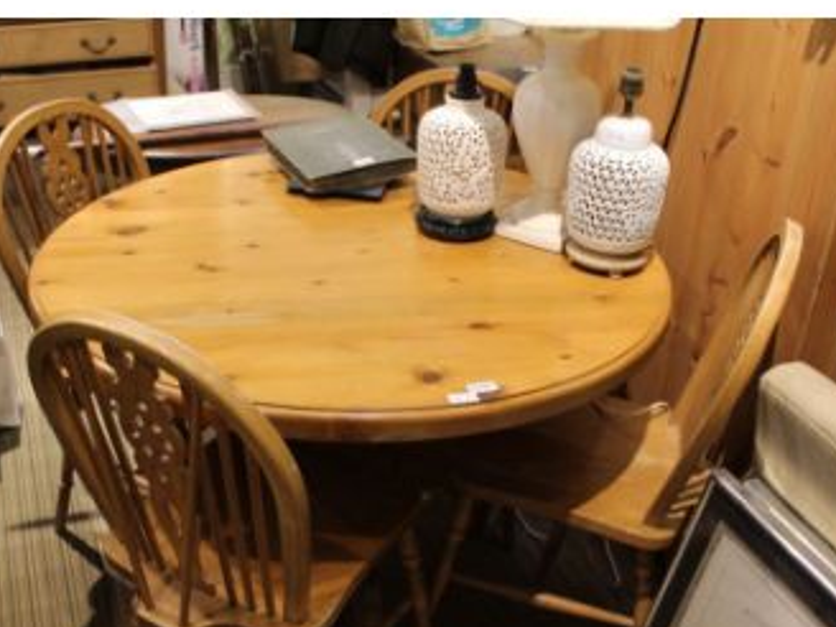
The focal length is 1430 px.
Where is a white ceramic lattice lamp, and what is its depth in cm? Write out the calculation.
Pixel: (615, 189)
Edge pixels: (602, 271), (635, 67)
Apparent size = √((635 - 602)² + (271 - 67)²) = 207 px
Actual size ≈ 31.4 cm
Depth = focal length × actual size / apparent size = 1430 × 31.4 / 207 = 216.9 cm
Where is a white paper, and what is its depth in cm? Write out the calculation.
Pixel: (182, 110)
Edge pixels: (115, 113), (253, 108)
Apparent size = √((253 - 115)² + (113 - 108)²) = 138 px
Actual size ≈ 29.7 cm
Depth = focal length × actual size / apparent size = 1430 × 29.7 / 138 = 307.8 cm
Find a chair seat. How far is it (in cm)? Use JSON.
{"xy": [335, 549], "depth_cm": 211.6}
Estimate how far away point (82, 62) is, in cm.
397.3
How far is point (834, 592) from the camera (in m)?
1.890
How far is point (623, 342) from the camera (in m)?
2.080
